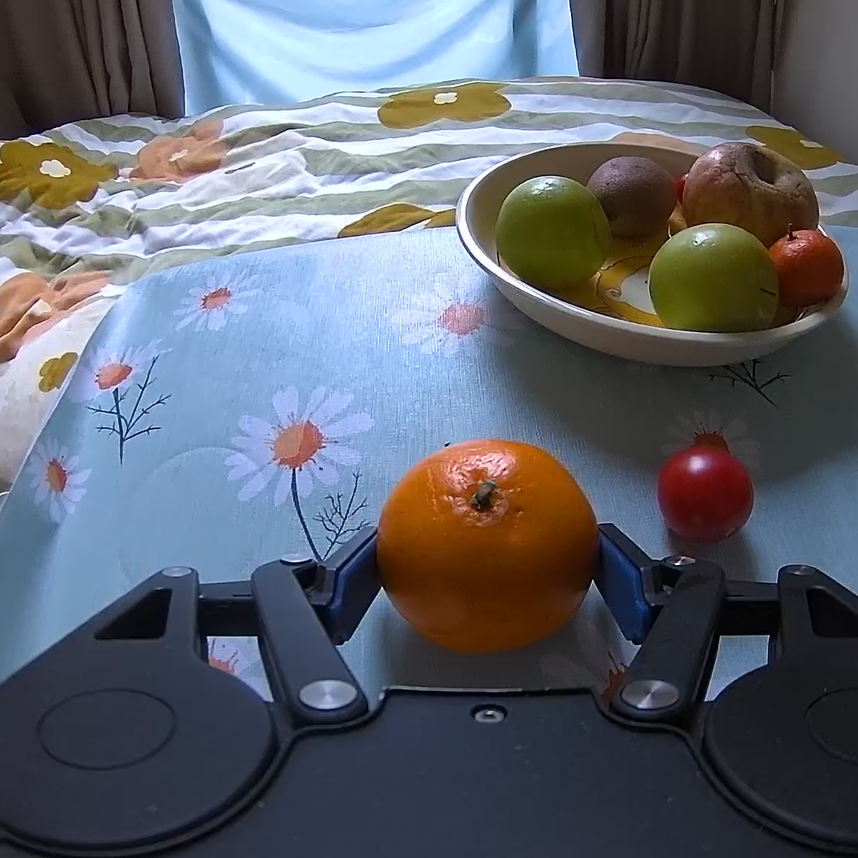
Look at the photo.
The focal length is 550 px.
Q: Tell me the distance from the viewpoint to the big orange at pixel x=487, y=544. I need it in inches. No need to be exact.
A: About 5 in
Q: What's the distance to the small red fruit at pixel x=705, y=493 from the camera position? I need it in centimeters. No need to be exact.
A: About 16 cm
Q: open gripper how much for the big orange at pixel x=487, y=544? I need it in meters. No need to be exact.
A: About 0.05 m
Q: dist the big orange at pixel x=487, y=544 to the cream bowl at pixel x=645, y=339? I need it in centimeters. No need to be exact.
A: About 11 cm
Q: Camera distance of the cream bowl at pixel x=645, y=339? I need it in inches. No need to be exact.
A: About 8 in
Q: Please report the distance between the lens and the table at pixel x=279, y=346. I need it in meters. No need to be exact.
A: About 0.25 m
